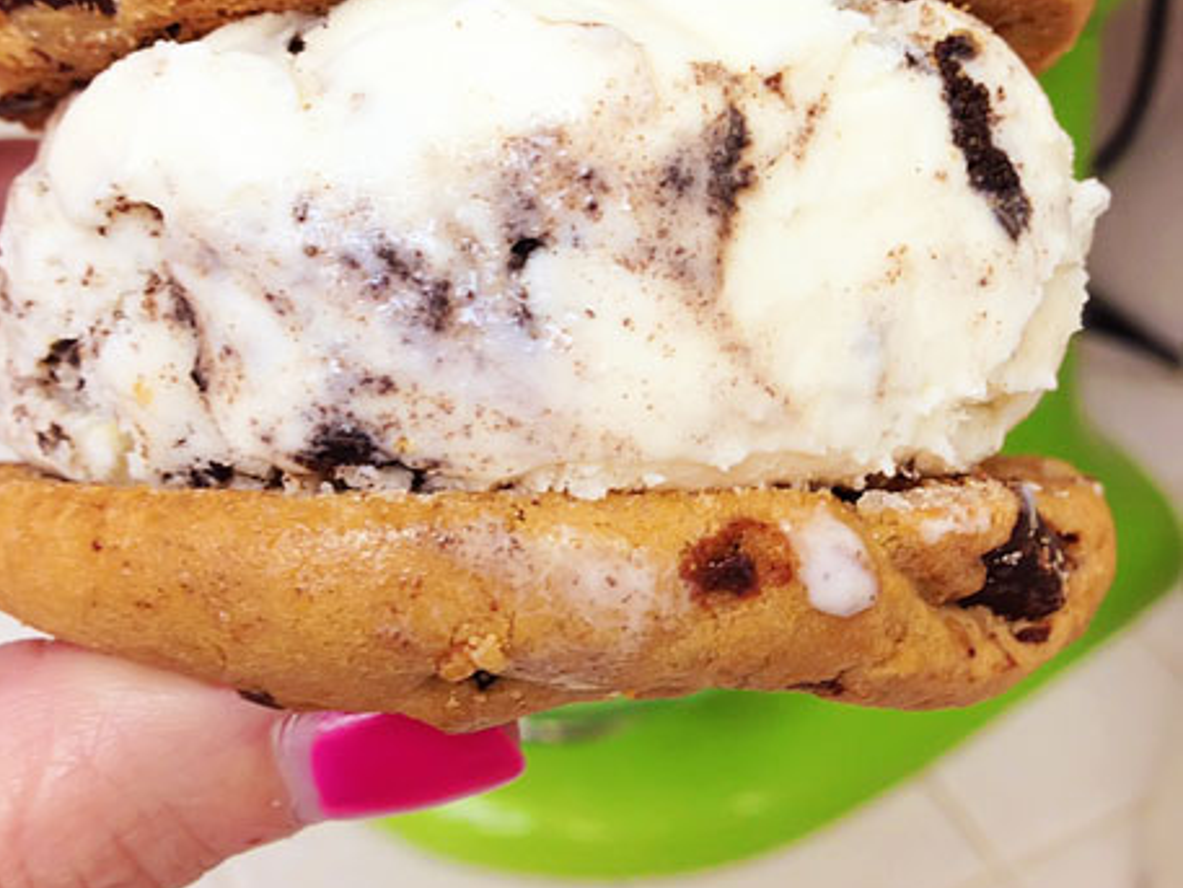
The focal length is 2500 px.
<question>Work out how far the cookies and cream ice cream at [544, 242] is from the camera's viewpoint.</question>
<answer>17 cm</answer>
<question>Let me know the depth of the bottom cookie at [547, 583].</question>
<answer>17 cm</answer>
